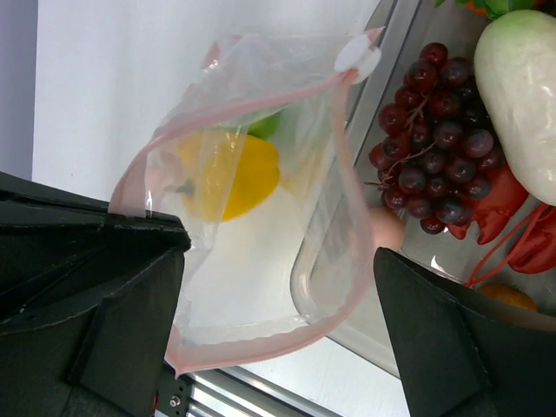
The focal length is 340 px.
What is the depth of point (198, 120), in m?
0.12
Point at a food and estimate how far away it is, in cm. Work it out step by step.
Position in the image: (433, 154)
Endpoints: (385, 106), (488, 173)
Size in pixels = √((488 − 385)² + (173 − 106)²) = 123 px
Real size ≈ 9.2 cm
Depth = focal length × real size / size in pixels = 340 × 9.2 / 123 = 25.4 cm
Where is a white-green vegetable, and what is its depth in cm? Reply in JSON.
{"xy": [516, 47], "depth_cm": 20.7}
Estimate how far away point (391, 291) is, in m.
0.13
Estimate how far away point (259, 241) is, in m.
0.39
